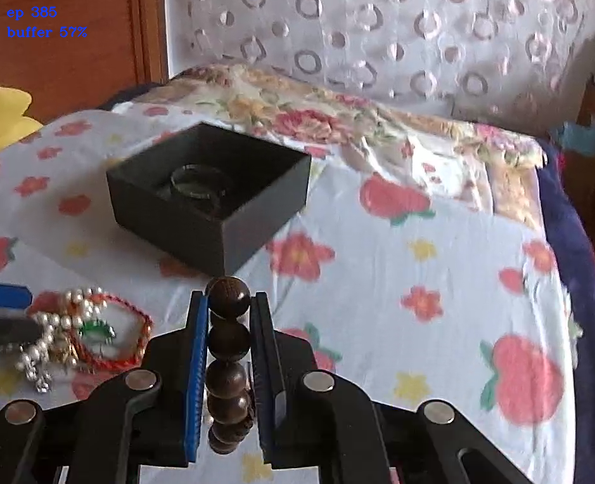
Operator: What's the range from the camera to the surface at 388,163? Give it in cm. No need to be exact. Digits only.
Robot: 99
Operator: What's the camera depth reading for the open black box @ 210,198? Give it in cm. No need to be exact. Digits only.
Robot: 35
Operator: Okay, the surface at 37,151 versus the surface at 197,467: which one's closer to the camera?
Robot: surface at 197,467
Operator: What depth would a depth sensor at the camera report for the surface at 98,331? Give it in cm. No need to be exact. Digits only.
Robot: 23
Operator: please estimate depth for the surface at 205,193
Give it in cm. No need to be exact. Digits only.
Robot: 35
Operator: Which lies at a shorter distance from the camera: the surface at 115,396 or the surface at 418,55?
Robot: surface at 115,396
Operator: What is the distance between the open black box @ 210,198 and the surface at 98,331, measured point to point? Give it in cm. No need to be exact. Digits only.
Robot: 16
